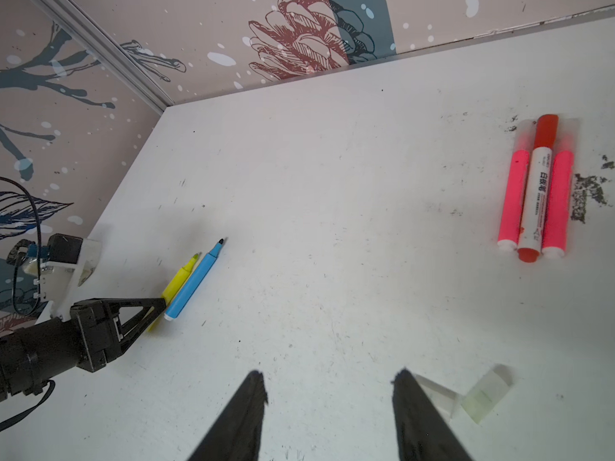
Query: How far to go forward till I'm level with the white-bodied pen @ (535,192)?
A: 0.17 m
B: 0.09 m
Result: A
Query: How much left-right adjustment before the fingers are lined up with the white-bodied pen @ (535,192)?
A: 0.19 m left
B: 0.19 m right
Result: B
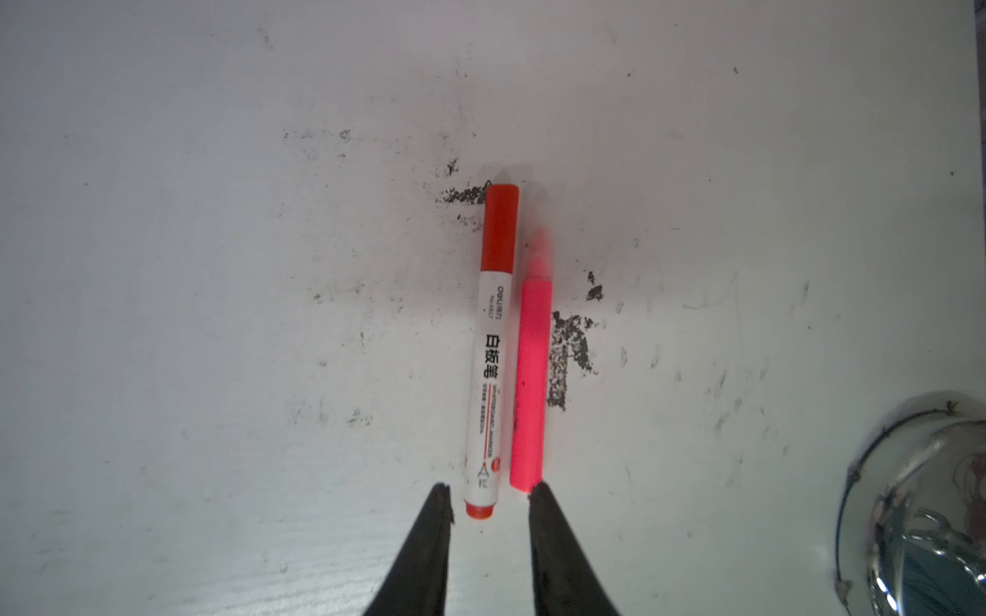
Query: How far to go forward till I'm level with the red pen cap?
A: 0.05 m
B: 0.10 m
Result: B
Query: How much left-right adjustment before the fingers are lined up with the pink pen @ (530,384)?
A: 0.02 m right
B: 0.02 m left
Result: A
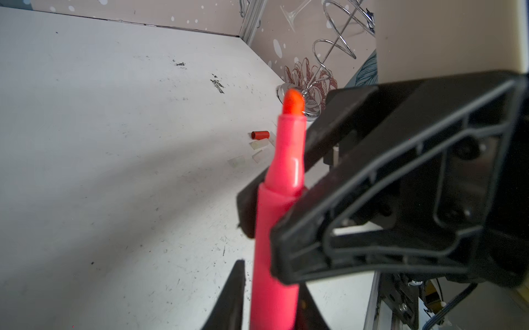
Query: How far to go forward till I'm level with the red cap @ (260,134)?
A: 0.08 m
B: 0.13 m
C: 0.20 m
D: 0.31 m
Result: D
